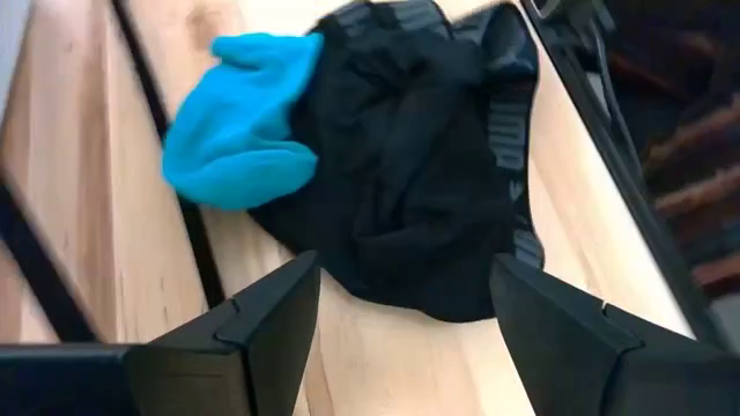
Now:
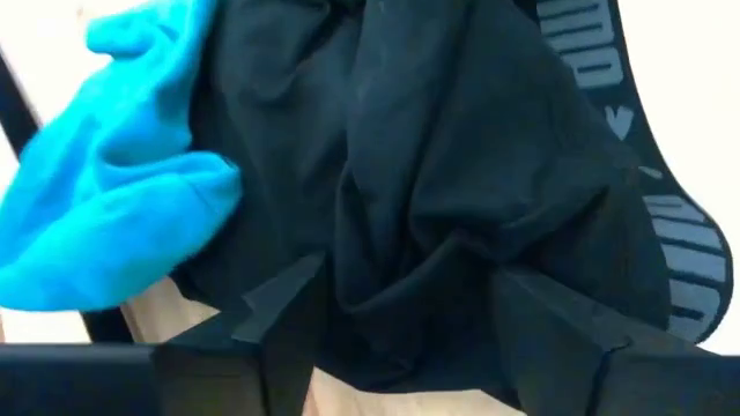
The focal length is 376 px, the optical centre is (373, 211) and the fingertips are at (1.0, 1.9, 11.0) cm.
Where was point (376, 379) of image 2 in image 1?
[358, 287]
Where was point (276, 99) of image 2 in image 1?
[347, 127]
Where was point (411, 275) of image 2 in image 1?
[397, 232]
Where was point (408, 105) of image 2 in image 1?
[415, 152]
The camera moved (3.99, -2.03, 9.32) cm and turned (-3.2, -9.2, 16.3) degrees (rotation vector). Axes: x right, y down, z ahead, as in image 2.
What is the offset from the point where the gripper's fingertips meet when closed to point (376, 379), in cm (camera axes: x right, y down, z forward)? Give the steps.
In image 1: (358, 287)
Lens distortion: small
With the camera's turn undone = (358, 287) rotated by (3.2, 9.2, -16.3) degrees = (437, 259)
Disparity in y = 259 − 379 = -120 px
Pixels from centre = 259 − 211 = 48 px
Depth = (focal length × move down − pixels from centre × move ahead) / disparity = (376 × (-2.03) − 48 × 9.32) / (-120) = (-763.28 − 447.36) / (-120) = -1210.64 / (-120) = 10.1 cm
Right of the camera = (x − centre x) × depth / focal length = (376 − 373) × 10.1 / 376 = 0.1 cm
Down from the camera = (y − centre y) × depth / focal length = (379 − 211) × 10.1 / 376 = 4.5 cm
Offset = (right, down, depth) − fingertips = (0.1, 4.5, 10.1) − (1.0, 1.9, 11.0) = (-0.9, 2.6, -0.9) cm
If I closed now, would that point be between the fingertips? no
